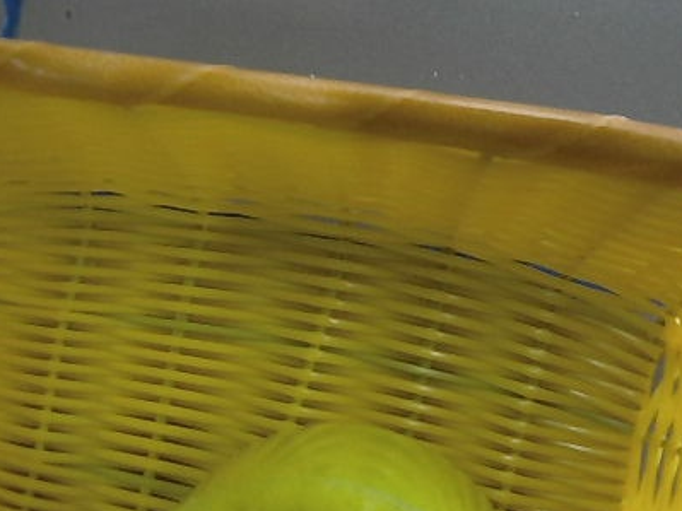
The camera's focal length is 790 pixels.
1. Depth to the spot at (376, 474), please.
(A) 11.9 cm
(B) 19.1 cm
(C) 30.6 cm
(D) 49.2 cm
B
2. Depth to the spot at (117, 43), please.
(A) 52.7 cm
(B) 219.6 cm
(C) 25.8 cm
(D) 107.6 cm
C
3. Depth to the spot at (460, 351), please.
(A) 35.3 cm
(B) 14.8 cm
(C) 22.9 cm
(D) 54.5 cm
C
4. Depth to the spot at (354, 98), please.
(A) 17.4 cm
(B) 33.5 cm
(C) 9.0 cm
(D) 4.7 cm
A
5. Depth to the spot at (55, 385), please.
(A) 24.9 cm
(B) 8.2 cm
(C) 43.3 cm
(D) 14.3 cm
A
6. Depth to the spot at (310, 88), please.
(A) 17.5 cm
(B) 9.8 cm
A
